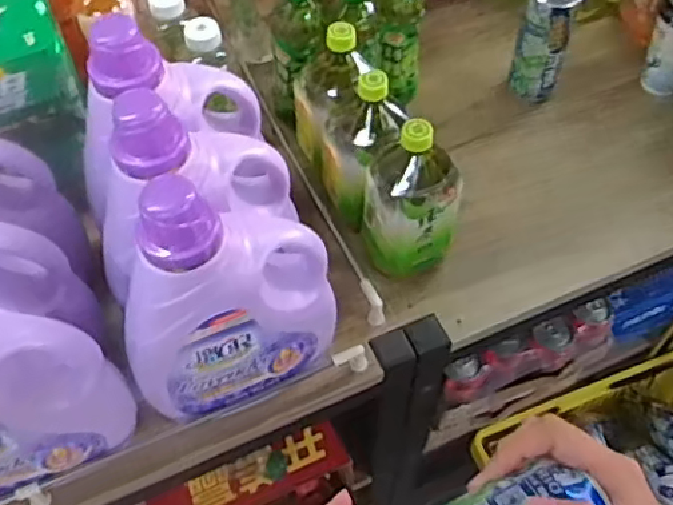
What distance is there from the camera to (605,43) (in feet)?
3.610

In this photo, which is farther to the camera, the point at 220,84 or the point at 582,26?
the point at 582,26

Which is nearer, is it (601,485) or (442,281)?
(601,485)

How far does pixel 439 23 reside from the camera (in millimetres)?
1140

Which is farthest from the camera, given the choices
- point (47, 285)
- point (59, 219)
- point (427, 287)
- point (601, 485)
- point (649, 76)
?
point (649, 76)

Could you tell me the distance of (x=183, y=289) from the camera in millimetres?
602

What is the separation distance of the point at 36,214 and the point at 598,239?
0.651 metres

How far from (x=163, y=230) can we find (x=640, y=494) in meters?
0.374

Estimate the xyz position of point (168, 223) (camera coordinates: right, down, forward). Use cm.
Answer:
(-12.6, -2.2, 56.7)

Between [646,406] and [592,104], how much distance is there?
0.475 meters

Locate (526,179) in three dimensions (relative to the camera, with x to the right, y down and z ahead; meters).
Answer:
(0.251, -0.096, 0.982)

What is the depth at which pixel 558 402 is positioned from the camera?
1.178 metres

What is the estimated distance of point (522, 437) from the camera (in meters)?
0.380

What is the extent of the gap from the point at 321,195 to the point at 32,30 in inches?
14.39

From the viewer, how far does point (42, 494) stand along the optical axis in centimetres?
71.7

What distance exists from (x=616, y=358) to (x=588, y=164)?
1.224 ft

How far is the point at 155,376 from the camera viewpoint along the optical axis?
0.681 metres

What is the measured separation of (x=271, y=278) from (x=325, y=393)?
0.193m

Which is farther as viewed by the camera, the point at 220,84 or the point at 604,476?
the point at 220,84

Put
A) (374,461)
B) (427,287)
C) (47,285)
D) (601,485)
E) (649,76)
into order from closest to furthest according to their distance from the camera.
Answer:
(601,485)
(47,285)
(427,287)
(649,76)
(374,461)

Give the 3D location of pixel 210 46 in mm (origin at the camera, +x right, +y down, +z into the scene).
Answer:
(-145, -237, 868)

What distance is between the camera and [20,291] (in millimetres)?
692

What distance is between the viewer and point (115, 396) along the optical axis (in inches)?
27.36
